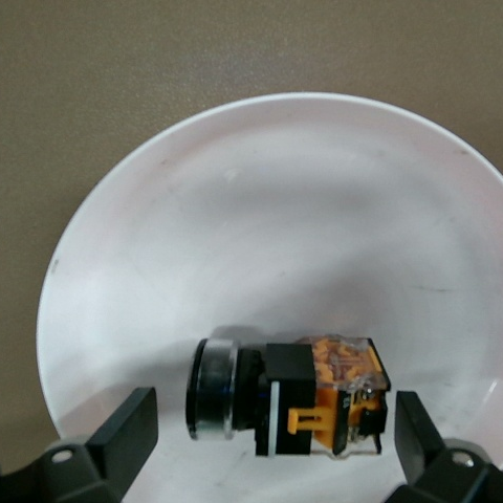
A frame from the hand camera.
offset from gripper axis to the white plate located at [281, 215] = Right 0.002 m, up 0.075 m.
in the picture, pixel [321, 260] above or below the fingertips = Above.
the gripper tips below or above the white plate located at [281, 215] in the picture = Below.
